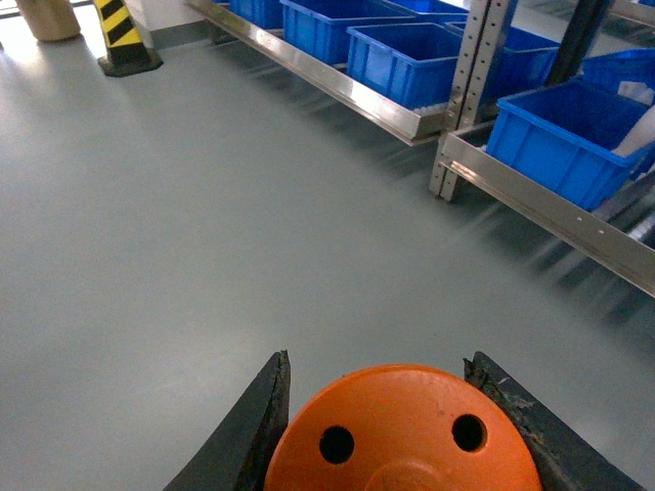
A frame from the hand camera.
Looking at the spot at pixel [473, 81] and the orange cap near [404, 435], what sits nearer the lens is the orange cap near [404, 435].
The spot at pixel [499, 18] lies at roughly 108.8 cm from the camera.
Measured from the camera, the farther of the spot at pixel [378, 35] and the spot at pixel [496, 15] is the spot at pixel [378, 35].
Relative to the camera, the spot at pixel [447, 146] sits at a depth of 125.6 cm.
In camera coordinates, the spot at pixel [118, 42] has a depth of 222.7 cm.
